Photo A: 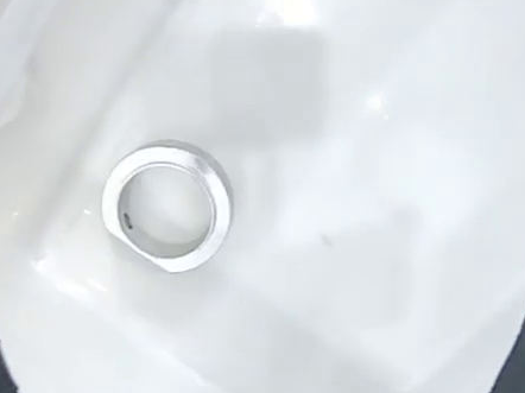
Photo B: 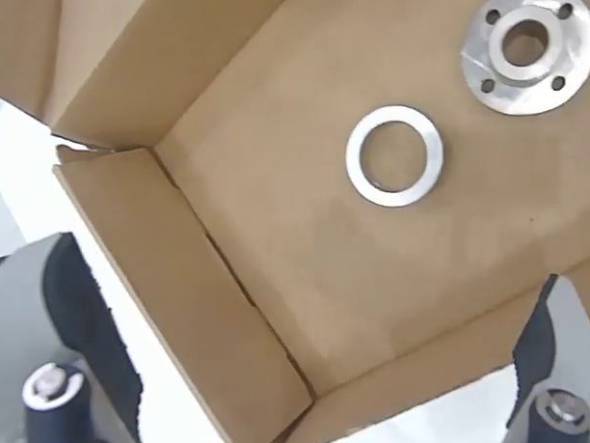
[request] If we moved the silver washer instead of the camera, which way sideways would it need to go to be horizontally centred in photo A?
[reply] Right
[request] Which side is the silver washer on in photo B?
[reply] Right
